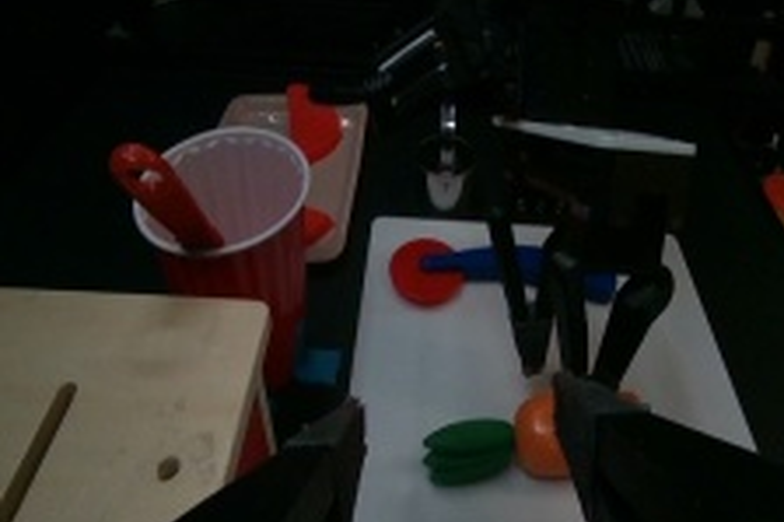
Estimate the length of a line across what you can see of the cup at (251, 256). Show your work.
Actual span ≈ 8.3 cm
Endpoints: (160, 253), (304, 259)
Span in the image = √((304 − 160)² + (259 − 253)²) = 144 px
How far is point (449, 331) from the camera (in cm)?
43.0
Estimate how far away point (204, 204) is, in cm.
36.8
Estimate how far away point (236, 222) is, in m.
0.384
